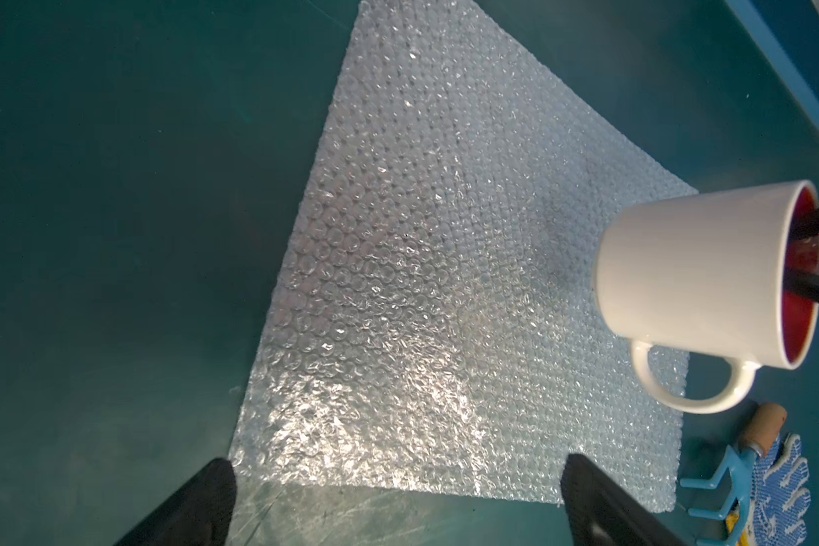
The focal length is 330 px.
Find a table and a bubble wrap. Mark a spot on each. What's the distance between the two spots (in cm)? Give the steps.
Table: pixel (81, 208), depth ≈ 14.0 cm
Bubble wrap: pixel (443, 259), depth ≈ 21.1 cm
Gap in the image plane ≈ 16.3 cm
Depth gap = 21.1 - 14.0 = 7.1 cm
Distance = √(gap in the image plane² + depth gap²) = √(16.3² + 7.1²) = 17.8 cm
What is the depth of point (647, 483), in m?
0.29
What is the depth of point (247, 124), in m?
0.17
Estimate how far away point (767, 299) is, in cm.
13.2
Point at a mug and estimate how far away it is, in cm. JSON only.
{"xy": [690, 280], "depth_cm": 15.5}
